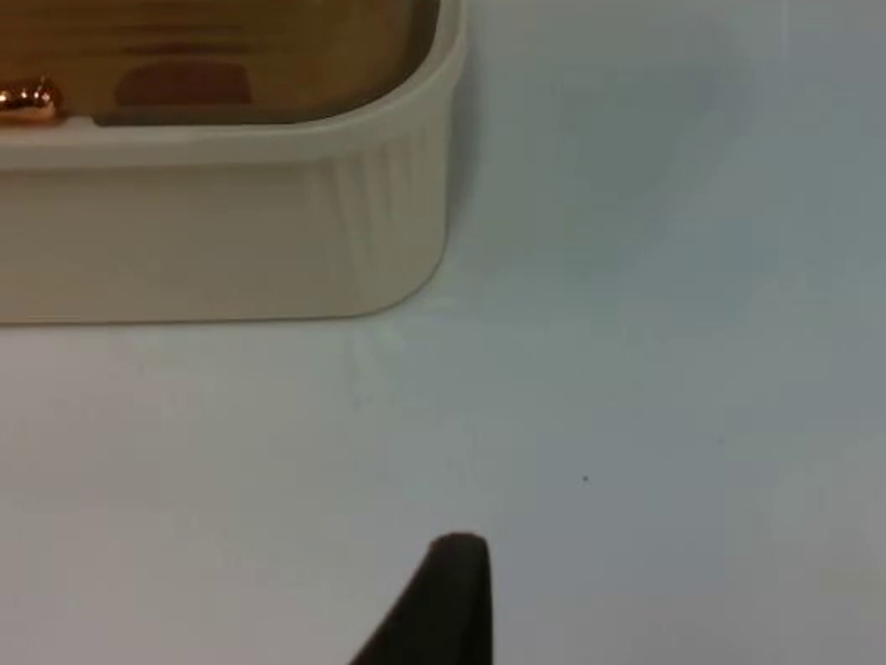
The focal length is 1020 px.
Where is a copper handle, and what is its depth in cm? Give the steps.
Pixel: (27, 101)
Opposite edges: (31, 79), (31, 125)
Apparent size = 125 − 79 = 46 px
Physical size ≈ 1.7 cm
Distance from the camera = focal length × physical size / apparent size = 1020 × 1.7 / 46 = 37.7 cm
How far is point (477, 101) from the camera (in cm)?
61.9
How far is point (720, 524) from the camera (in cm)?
42.9
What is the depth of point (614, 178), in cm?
57.2
